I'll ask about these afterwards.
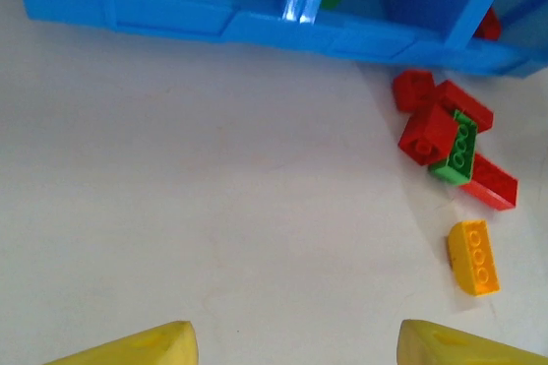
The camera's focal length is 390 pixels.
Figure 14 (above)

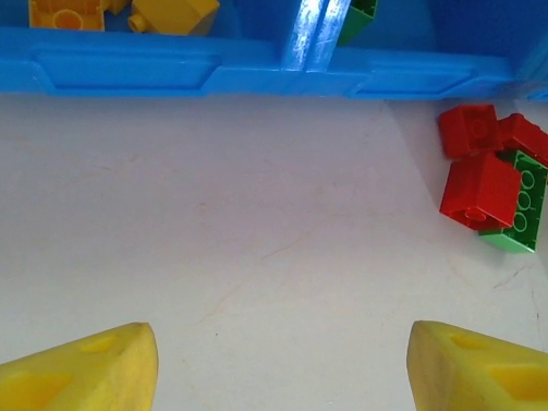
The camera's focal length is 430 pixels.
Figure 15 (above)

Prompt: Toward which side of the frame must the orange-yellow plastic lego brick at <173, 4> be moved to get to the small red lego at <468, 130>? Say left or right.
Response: right

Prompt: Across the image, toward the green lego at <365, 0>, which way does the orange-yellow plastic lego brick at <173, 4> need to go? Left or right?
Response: right

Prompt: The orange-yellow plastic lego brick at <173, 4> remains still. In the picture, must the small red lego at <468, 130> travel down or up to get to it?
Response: up

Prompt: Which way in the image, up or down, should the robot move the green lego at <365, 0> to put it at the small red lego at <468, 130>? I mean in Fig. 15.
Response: down

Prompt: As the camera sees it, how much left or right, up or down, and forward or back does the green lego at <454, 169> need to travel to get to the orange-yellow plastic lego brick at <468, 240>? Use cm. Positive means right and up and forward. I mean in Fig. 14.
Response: [+0.5, -6.3, -1.8]

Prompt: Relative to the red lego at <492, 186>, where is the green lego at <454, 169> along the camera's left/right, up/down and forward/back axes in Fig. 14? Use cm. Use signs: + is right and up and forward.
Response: [-4.0, +1.5, -1.0]

